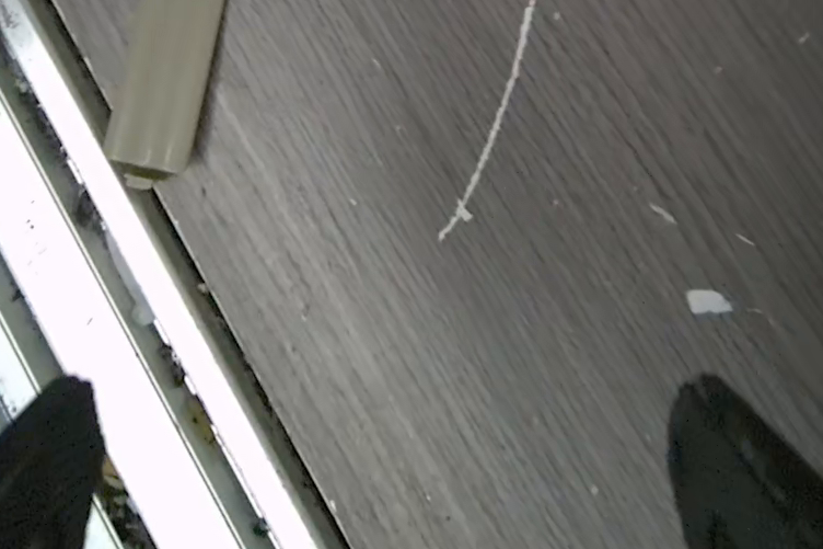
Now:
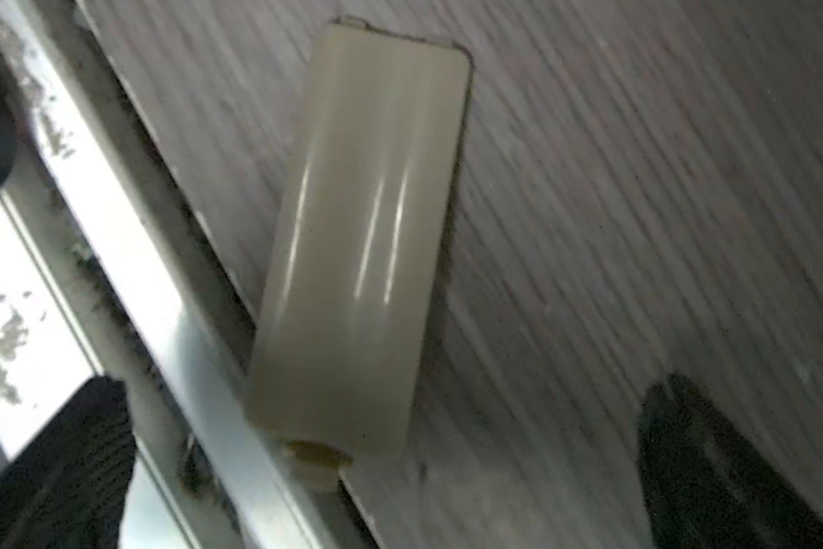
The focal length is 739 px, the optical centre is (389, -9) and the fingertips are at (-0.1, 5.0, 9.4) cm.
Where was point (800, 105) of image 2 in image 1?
out of view
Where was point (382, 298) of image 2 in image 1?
[178, 90]
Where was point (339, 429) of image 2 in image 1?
[155, 158]
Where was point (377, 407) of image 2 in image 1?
[174, 145]
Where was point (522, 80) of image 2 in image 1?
out of view
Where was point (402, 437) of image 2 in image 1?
[188, 162]
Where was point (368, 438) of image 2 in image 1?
[171, 162]
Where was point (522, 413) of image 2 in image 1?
[255, 156]
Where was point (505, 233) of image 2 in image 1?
[247, 61]
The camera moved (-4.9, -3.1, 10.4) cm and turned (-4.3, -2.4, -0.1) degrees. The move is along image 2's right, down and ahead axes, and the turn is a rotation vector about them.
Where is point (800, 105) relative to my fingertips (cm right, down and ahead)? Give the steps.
Match in image 1: out of view, so can't triangulate
Estimated depth ≈ 10.6 cm
Right of the camera = (x − centre x) × depth / focal length = (800 − 389) × 10.6 / 739 = 5.9 cm
Down from the camera = (y − centre y) × depth / focal length = (105 − (-9)) × 10.6 / 739 = 1.6 cm
Offset = (right, down, depth) − fingertips = (5.9, 1.6, 10.6) − (-0.1, 5.0, 9.4) = (6.0, -3.4, 1.2) cm
Between the fingers? no
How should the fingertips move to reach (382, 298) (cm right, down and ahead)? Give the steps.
Match in image 1: (178, 90)
Lens distortion: small
Without the rotation = (178, 90) rotated by (4.3, 2.4, 0.1) degrees = (212, 33)
Parallax in y = 33 − 298 = -265 px
Pixels from centre = 33 − (-9) = 42 px
Depth = (focal length × move down − pixels from centre × move ahead) / parallax = (739 × (-3.1) − 42 × 10.4) / (-265) = (-2290.9 − 436.8) / (-265) = -2727.7 / (-265) = 10.3 cm
Right of the camera ≈ -0.1 cm
Down from the camera ≈ 4.0 cm
Offset = (right, down, depth) − fingertips = (-0.1, 4.0, 10.3) − (-0.1, 5.0, 9.4) = (0.0, -1.0, 0.9) cm
Between the fingers? maybe
